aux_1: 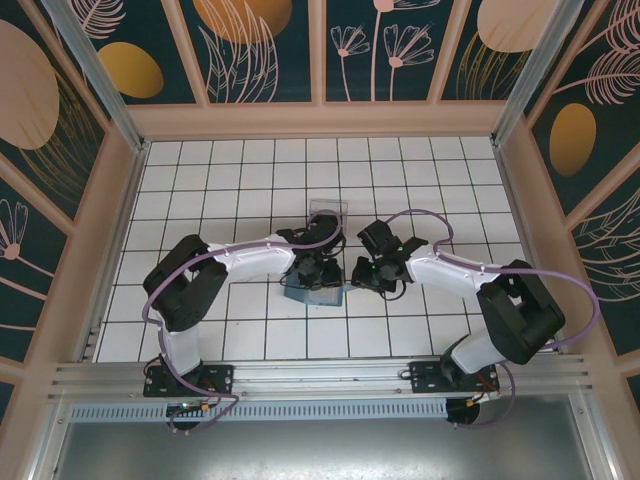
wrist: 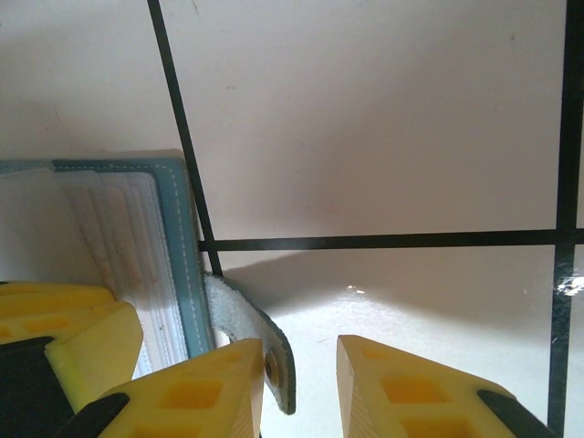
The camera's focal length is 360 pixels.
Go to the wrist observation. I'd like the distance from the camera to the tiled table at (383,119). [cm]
~9.0 centimeters
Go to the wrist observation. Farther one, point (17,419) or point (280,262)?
point (280,262)
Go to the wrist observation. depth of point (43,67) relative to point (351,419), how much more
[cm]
~5.0 centimeters
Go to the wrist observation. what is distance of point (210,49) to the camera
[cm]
~10.0 centimeters
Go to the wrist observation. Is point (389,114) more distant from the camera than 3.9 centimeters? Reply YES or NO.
YES
